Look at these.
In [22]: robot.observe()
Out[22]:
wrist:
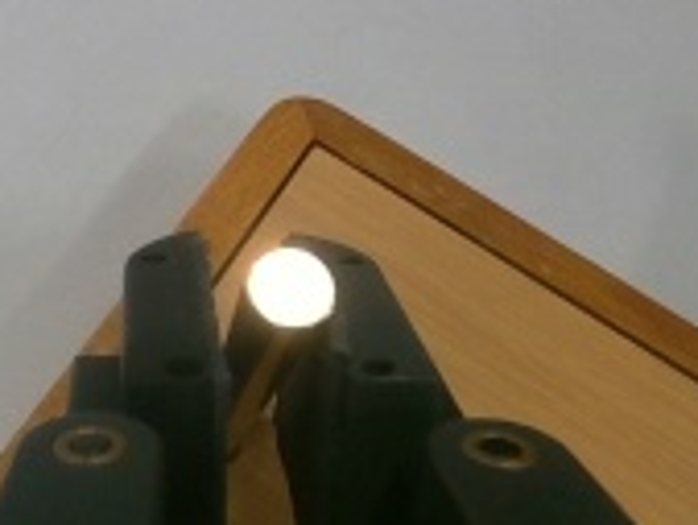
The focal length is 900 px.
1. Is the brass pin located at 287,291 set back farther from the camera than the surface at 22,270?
No
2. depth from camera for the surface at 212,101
16.3 cm
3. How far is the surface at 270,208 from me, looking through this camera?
12.9 cm
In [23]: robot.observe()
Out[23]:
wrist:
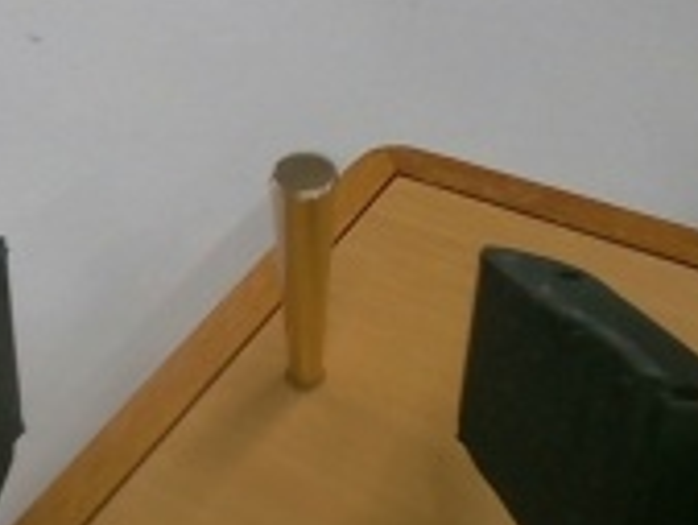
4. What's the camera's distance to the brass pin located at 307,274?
10.4 cm
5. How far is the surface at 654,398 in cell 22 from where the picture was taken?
14.1 cm
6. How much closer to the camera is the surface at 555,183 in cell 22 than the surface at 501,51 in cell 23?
4.4 cm
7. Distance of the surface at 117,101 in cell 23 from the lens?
18.7 cm
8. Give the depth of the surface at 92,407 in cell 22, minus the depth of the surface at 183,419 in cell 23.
-6.1 cm
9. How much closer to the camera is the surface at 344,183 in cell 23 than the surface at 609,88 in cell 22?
3.1 cm
